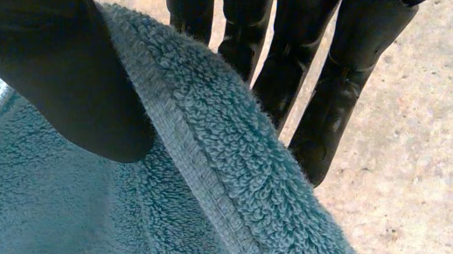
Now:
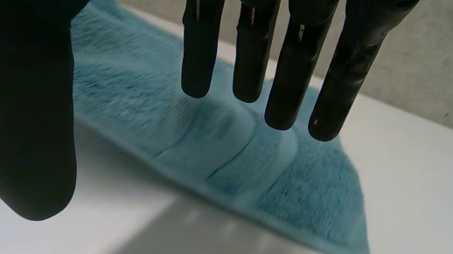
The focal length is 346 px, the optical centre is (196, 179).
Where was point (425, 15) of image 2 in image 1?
out of view
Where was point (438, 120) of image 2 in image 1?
out of view
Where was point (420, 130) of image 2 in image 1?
out of view
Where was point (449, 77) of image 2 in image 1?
out of view
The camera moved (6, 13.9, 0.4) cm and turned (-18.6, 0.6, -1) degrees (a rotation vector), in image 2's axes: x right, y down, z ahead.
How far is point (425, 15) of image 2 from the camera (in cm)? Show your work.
In image 1: out of view, so can't triangulate
Estimated depth ≈ 53.5 cm
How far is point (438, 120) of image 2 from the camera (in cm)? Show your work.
In image 1: out of view, so can't triangulate
Estimated depth ≈ 58.3 cm
